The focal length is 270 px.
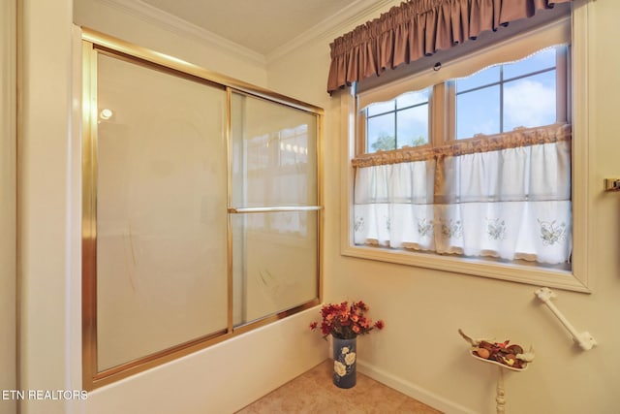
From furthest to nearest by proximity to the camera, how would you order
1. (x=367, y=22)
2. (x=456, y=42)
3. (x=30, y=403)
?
(x=367, y=22), (x=456, y=42), (x=30, y=403)

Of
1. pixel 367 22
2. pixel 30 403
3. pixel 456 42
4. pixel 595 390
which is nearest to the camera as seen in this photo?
pixel 30 403

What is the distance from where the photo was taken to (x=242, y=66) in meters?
2.54

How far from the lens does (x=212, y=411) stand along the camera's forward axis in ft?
4.81

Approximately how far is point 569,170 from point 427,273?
0.82 meters

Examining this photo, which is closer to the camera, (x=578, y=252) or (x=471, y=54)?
(x=578, y=252)

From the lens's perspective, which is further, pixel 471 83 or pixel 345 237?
pixel 345 237

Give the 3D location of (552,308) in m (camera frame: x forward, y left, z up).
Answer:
(1.19, -1.05, -0.44)

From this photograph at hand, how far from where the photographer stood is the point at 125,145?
50.9 inches

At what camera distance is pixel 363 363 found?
6.31 feet

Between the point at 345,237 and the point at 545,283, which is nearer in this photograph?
the point at 545,283

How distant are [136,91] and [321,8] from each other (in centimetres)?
141

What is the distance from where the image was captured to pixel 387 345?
181 centimetres

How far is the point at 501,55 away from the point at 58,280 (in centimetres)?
218

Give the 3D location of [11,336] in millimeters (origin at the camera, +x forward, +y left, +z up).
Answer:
(943, 1031, -448)

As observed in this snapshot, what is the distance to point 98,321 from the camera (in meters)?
1.20

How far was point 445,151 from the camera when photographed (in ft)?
5.17

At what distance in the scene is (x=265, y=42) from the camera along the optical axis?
239cm

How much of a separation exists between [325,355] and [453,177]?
5.20ft

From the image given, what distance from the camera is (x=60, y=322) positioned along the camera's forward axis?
0.98m

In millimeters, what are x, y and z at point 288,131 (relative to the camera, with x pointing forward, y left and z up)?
(2020, 161, 558)

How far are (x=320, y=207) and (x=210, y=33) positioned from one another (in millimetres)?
1700

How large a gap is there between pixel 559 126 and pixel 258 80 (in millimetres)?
2336
